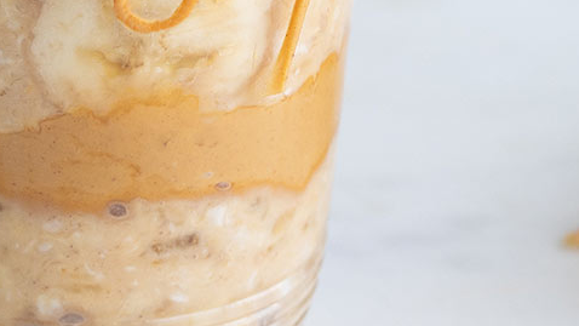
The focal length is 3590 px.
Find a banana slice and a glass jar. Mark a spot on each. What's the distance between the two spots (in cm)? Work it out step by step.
Banana slice: at (165, 53), depth ≈ 49.7 cm
Glass jar: at (99, 127), depth ≈ 49.9 cm
Offset across the image ≈ 1.4 cm
Depth offset = 49.9 − 49.7 = 0.2 cm
Distance = √(offset across the image² + depth offset²) = √(1.4² + 0.2²) = 1.4 cm
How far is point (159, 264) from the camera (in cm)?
51.1
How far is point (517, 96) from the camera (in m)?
0.638
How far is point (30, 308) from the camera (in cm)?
51.3
